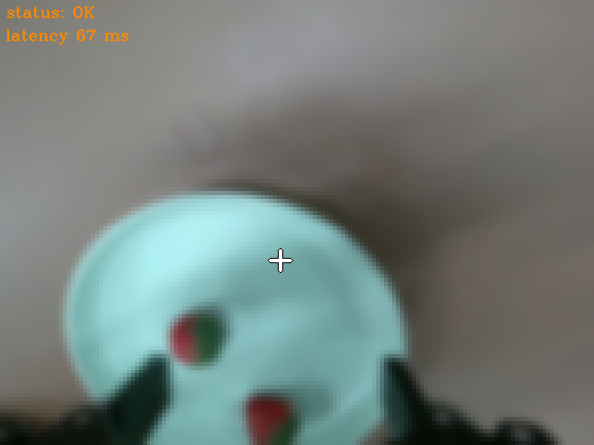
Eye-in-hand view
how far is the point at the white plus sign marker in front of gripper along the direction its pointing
1.8 inches or so.
